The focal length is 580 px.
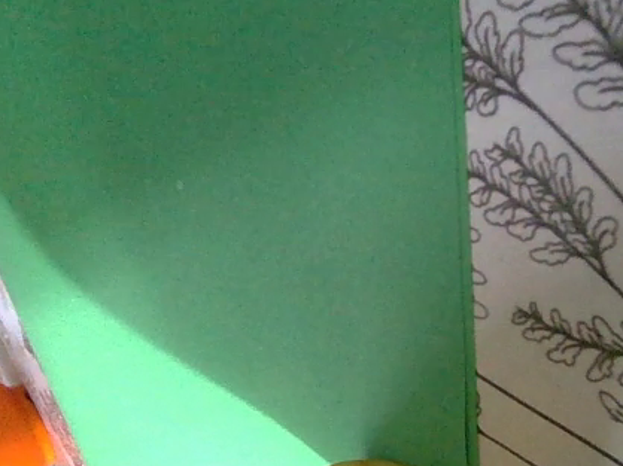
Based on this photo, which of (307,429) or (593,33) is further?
(307,429)

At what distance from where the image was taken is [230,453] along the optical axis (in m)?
0.128

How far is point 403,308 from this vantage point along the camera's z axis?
0.072 m

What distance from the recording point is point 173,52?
0.088 meters

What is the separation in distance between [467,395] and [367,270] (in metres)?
0.020

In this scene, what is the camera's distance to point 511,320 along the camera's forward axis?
6.0cm

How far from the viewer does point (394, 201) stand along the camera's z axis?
67mm

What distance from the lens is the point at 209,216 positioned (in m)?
0.098

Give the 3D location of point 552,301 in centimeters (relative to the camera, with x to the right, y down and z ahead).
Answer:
(2.4, 0.7, 5.6)

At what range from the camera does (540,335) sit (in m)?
0.058

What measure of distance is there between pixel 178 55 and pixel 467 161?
0.048m

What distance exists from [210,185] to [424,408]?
0.155 feet

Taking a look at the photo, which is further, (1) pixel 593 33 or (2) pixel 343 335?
(2) pixel 343 335

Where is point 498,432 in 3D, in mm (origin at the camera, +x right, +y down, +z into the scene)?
(22, 24, 67)

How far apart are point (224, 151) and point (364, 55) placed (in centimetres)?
3.1

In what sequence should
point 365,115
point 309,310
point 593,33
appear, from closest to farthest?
1. point 593,33
2. point 365,115
3. point 309,310

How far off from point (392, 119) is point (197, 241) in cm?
5.2

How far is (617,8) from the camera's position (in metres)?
0.044

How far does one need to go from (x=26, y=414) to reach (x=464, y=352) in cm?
36.3

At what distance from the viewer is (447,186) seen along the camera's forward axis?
61 millimetres

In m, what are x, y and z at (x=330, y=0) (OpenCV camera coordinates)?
(0.002, -0.025, 0.064)

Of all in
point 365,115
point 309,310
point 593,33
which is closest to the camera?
point 593,33
